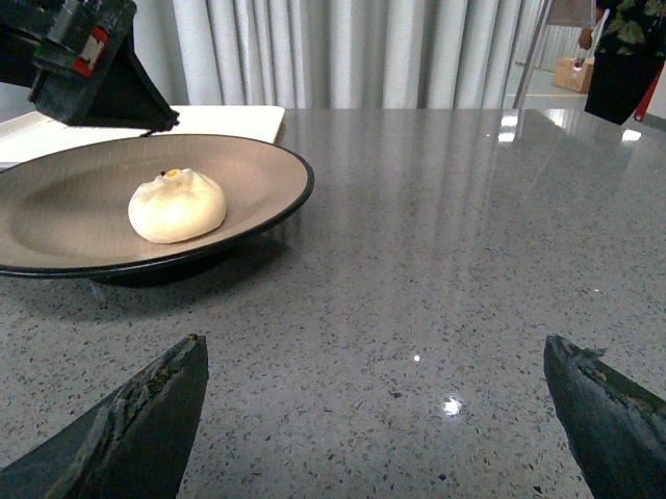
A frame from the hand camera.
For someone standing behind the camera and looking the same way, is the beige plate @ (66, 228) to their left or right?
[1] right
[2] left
2

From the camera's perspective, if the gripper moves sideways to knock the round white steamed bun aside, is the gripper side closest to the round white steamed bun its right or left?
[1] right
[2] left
2

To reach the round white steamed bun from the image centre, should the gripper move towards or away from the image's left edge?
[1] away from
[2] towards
2

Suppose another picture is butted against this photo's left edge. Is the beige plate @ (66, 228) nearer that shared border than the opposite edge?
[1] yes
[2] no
1

